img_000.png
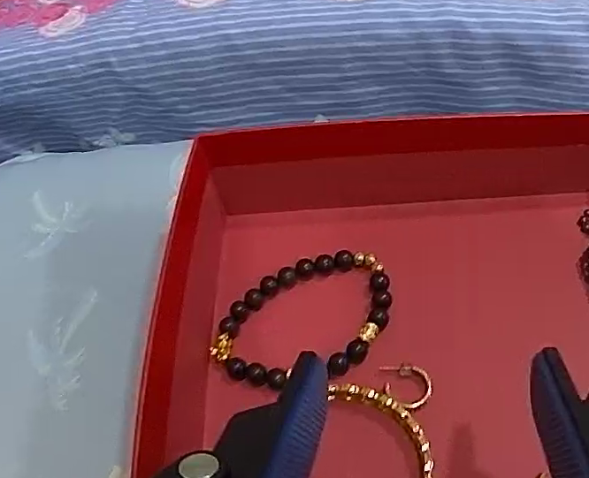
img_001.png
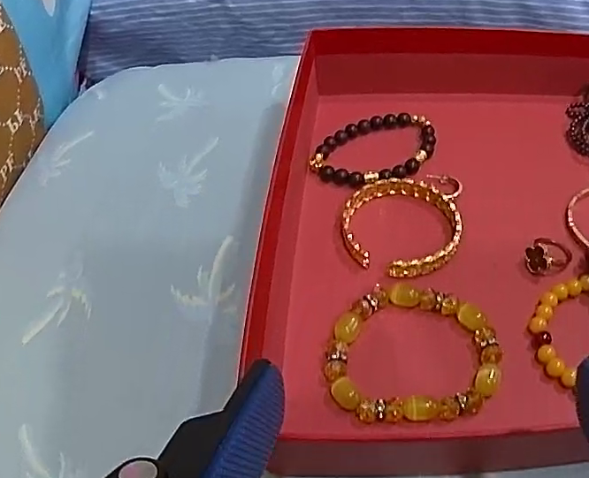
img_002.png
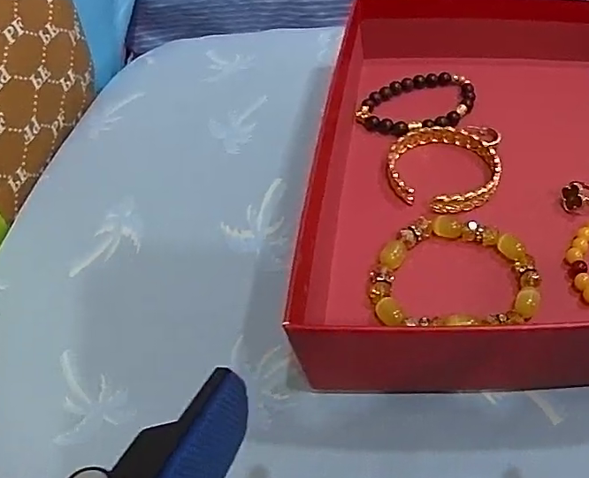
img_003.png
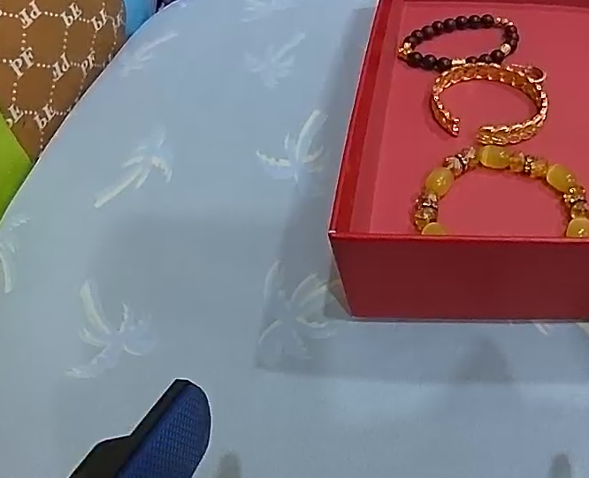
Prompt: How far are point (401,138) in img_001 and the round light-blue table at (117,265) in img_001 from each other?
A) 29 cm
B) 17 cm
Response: B)

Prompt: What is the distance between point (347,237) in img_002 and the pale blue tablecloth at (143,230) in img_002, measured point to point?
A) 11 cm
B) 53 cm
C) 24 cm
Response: A)

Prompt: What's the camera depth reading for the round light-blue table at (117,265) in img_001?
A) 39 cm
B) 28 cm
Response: B)

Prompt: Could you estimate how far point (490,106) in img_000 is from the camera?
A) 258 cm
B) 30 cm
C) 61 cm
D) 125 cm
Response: B)

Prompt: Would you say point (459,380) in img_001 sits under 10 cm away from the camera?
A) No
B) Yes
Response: A)

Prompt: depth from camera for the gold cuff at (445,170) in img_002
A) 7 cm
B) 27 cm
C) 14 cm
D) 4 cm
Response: B)

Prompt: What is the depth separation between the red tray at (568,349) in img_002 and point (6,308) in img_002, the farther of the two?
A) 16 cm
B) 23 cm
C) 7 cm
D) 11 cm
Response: D)

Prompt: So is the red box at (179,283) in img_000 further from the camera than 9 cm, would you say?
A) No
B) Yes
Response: B)

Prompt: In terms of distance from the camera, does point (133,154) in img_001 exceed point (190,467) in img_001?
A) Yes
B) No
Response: A)

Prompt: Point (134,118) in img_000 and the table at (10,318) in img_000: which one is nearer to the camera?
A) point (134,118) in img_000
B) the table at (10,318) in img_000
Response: B)

